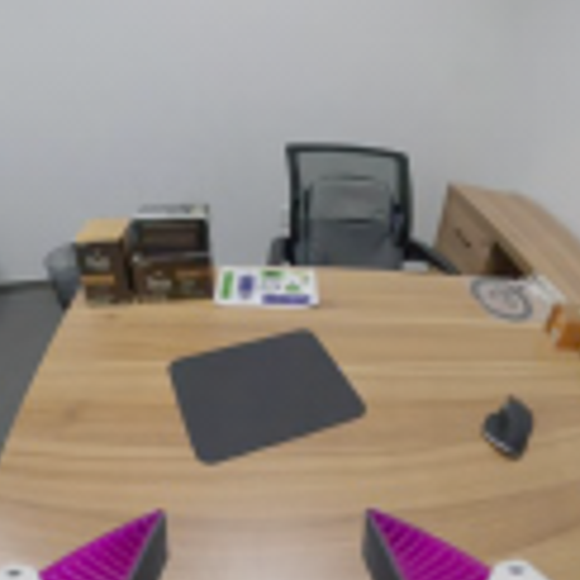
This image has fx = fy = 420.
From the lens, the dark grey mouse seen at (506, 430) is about 539 mm away.
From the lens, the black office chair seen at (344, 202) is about 1248 mm away.
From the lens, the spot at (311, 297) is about 823 mm away.
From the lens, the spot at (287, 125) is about 1798 mm away.
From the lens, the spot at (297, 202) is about 1310 mm away.
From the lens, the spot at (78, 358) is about 640 mm away.
